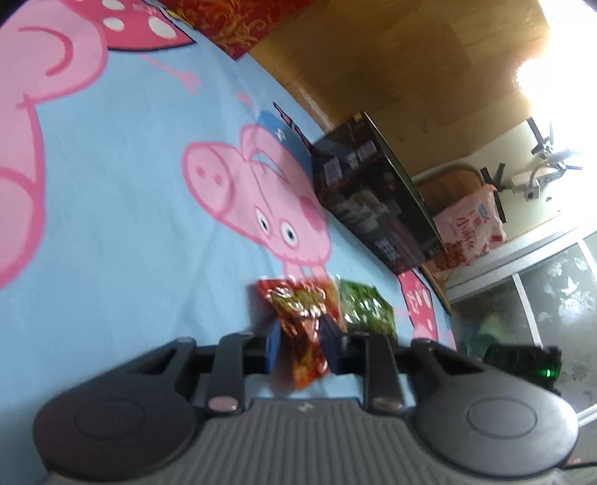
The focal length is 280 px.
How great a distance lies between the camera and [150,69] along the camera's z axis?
154 millimetres

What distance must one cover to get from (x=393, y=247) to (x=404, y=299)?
0.09m

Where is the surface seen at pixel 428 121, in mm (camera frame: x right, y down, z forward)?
(236, -260, 451)

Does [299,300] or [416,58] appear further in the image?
[416,58]

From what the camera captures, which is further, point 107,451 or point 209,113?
point 209,113

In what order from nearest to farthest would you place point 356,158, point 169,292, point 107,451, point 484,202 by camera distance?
point 107,451, point 169,292, point 356,158, point 484,202

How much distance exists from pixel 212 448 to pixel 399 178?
275 mm

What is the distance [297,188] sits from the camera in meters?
0.26

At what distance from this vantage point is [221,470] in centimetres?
3.9

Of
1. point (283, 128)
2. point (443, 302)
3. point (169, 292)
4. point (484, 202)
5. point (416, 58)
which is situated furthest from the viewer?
point (443, 302)

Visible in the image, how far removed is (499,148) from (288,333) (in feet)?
2.07

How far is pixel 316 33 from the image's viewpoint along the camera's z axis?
345 mm

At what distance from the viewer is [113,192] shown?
110 mm

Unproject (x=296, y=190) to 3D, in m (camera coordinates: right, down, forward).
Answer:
(-0.008, -0.062, 0.259)

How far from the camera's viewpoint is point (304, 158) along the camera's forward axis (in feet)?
1.02

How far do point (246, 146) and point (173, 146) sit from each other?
3.13 inches

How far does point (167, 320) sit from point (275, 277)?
8.4cm

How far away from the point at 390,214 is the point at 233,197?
0.630ft

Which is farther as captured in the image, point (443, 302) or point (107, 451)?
point (443, 302)

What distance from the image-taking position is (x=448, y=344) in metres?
0.55

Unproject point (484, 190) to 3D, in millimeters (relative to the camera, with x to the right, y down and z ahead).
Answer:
(387, -143, 500)

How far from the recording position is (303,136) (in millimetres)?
345

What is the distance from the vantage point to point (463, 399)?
0.06m
